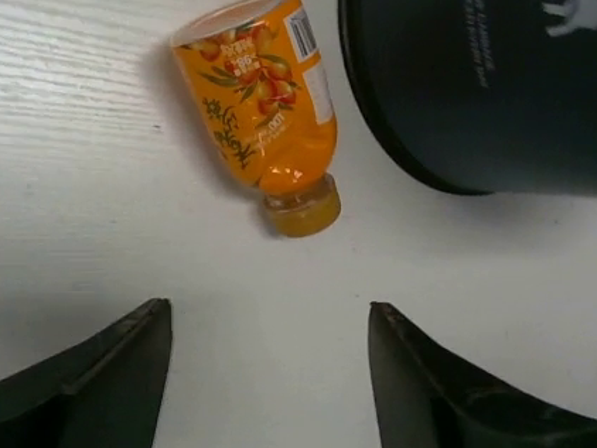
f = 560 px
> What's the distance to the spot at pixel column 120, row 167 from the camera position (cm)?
27.6 cm from the camera.
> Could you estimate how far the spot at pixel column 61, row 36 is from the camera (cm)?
It's roughly 25.6 cm from the lens.
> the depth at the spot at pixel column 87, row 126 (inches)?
The camera is 10.5 in from the spot at pixel column 87, row 126.
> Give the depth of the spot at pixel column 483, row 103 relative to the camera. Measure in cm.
I'd estimate 27.1 cm.
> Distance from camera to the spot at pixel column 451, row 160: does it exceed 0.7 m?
No
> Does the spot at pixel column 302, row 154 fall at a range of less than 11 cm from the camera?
No
